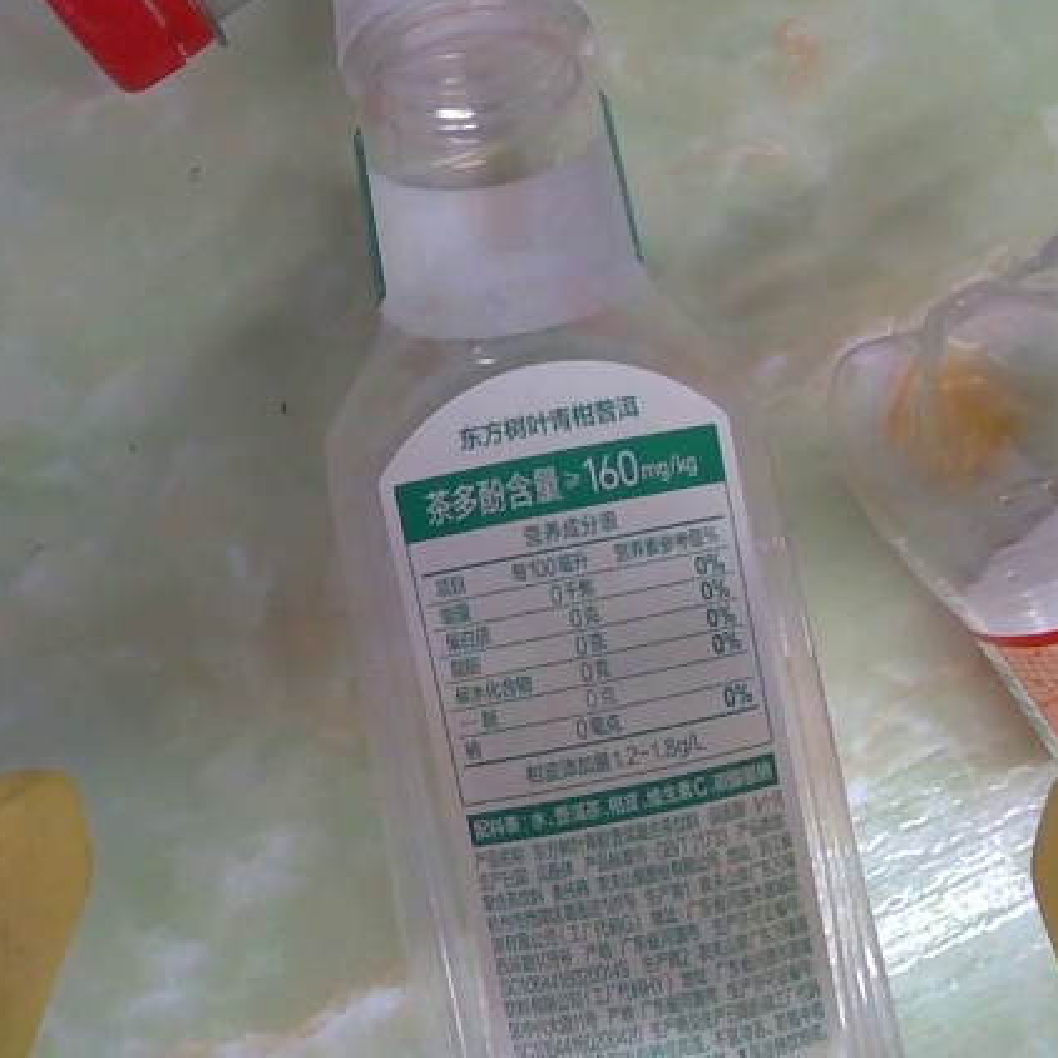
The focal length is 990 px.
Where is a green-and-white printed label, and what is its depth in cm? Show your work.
Position in the image: (577, 567)
Edges: (444, 758), (776, 688)
Span in the image = √((776 - 444)² + (758 - 688)²) = 339 px
Actual span ≈ 4.0 cm
Distance from the camera = focal length × actual span / span in the image = 990 × 4.0 / 339 = 11.7 cm
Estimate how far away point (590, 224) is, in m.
0.15
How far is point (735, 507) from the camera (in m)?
0.12
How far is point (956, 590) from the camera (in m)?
0.15
